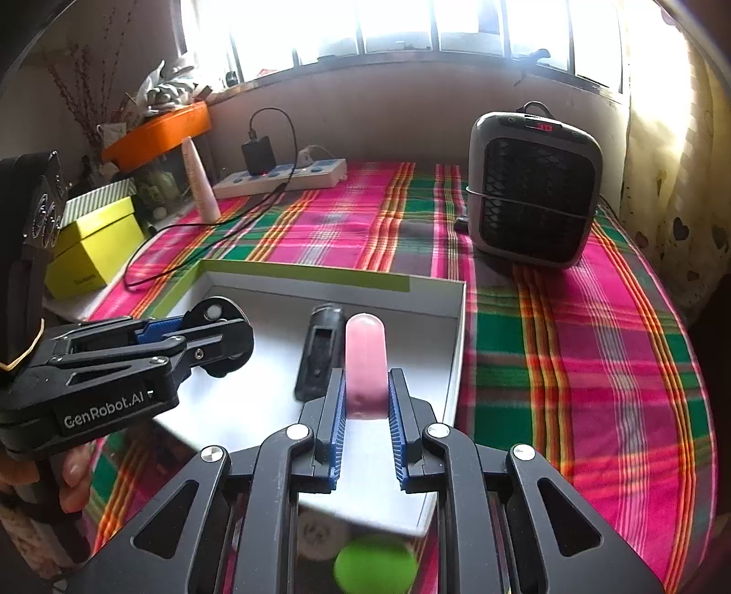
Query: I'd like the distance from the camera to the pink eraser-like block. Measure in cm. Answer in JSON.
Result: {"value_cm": 11}
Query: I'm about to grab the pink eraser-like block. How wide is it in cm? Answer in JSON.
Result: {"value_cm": 2}
